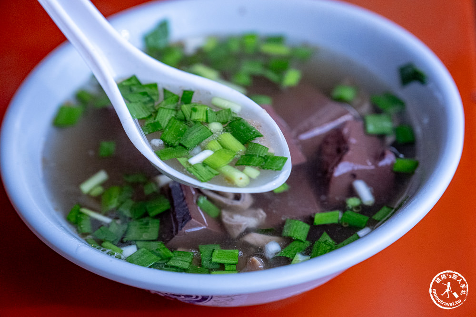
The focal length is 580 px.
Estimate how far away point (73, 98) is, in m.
0.234
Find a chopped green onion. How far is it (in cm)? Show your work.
Position in the image: (199, 170)
Edges: (177, 158), (213, 177)
Size in pixels = √((213 − 177)² + (177 − 158)²) = 41 px
Actual size ≈ 1.3 cm
Distance = focal length × actual size ÷ size in pixels = 580 × 1.3 ÷ 41 = 18.4 cm
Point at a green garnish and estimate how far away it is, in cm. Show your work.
Position in the image: (242, 130)
Edges: (227, 124), (262, 136)
Size in pixels = √((262 − 227)² + (136 − 124)²) = 37 px
Actual size ≈ 1.2 cm
Distance = focal length × actual size ÷ size in pixels = 580 × 1.2 ÷ 37 = 18.8 cm
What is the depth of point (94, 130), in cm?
22.8
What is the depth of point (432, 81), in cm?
20.6
